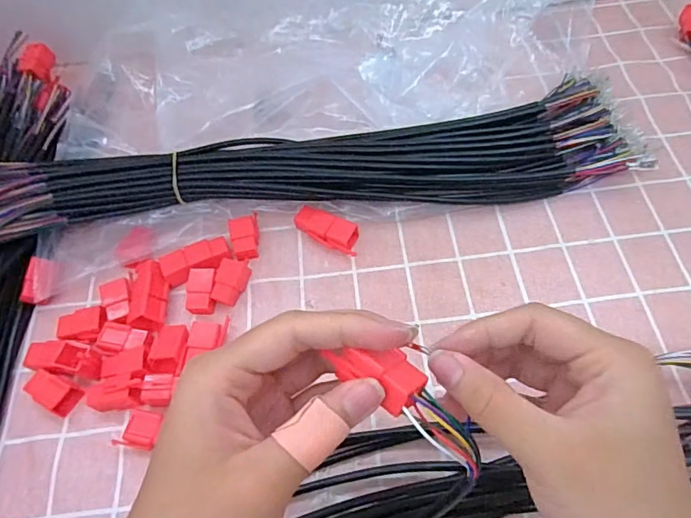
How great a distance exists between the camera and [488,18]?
0.43 m

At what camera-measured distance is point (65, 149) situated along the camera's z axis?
430 mm

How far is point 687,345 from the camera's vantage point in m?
0.32

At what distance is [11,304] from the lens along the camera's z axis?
36.9cm

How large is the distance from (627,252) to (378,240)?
0.18 metres

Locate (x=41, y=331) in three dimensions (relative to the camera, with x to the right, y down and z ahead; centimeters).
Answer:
(-21.7, 5.2, 37.0)

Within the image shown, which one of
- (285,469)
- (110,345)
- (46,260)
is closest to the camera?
(285,469)

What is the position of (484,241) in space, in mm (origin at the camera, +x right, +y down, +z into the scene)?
(107, -13, 377)

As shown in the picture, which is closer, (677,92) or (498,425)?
(498,425)

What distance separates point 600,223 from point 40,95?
0.48 m

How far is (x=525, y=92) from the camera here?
1.453ft

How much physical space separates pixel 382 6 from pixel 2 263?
373 millimetres

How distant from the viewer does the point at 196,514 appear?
165 millimetres

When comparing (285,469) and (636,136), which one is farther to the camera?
(636,136)

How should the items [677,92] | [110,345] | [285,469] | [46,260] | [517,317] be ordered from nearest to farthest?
[285,469] → [517,317] → [110,345] → [46,260] → [677,92]

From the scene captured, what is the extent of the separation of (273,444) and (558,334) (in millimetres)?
112

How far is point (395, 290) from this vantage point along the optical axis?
36.4 cm

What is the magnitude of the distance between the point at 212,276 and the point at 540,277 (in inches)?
9.35

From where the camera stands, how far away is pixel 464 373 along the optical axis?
0.19 m

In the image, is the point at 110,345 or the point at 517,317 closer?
the point at 517,317

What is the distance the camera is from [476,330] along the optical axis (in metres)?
0.20

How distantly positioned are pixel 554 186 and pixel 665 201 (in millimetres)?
89

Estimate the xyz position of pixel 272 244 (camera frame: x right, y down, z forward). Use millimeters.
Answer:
(-56, -11, 394)
